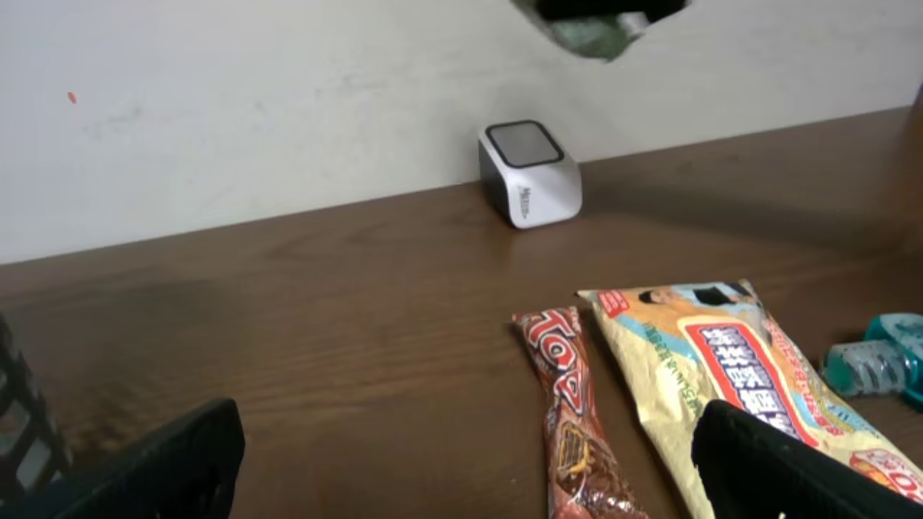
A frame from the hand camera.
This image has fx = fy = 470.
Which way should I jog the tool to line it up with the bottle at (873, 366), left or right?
right
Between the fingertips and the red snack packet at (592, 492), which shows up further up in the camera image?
the fingertips
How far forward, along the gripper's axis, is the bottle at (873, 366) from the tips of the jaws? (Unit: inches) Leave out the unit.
6.2
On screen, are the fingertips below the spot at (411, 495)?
no
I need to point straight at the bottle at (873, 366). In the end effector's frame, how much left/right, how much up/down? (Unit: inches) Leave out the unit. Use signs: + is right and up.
9.9, -4.4
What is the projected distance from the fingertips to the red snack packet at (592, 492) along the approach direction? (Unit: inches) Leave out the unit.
3.5
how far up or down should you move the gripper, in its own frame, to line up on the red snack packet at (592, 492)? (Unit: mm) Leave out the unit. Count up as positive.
-135
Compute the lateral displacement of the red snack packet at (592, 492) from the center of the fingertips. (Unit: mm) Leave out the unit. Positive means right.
64
